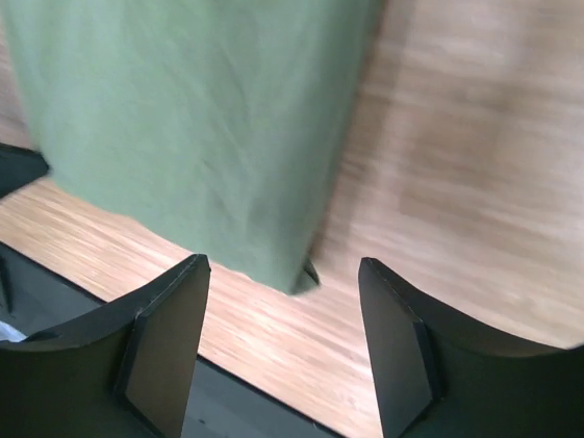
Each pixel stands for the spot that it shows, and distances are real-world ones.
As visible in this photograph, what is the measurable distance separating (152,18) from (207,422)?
27.9 centimetres

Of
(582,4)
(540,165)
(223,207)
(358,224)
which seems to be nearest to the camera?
(582,4)

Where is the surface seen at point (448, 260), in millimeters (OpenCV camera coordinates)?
(66, 18, 173)

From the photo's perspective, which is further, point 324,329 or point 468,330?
point 324,329

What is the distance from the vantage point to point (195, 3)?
17.3 centimetres

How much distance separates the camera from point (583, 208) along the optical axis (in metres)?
0.142

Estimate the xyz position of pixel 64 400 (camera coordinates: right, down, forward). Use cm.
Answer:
(-3.2, 2.6, 5.7)

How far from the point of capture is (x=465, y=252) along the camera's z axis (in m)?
0.167

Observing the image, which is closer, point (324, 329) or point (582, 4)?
point (582, 4)

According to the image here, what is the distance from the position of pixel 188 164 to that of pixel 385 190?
103 mm

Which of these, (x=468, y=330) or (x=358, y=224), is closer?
(x=468, y=330)

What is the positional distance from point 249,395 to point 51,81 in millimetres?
236

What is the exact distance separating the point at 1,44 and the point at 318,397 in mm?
302

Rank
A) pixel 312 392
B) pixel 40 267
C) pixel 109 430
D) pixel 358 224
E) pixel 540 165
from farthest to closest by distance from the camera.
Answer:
pixel 40 267 → pixel 312 392 → pixel 358 224 → pixel 540 165 → pixel 109 430

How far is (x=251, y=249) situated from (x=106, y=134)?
11.1 cm

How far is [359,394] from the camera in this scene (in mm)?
228

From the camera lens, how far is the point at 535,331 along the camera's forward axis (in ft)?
0.546

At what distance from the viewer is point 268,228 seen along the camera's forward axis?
0.665 ft

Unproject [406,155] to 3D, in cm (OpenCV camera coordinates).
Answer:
(4.6, -2.6, 16.4)

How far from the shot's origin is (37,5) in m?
0.223

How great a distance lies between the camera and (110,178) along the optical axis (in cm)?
25.1

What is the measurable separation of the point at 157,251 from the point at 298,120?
145mm

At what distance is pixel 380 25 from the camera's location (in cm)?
15.0
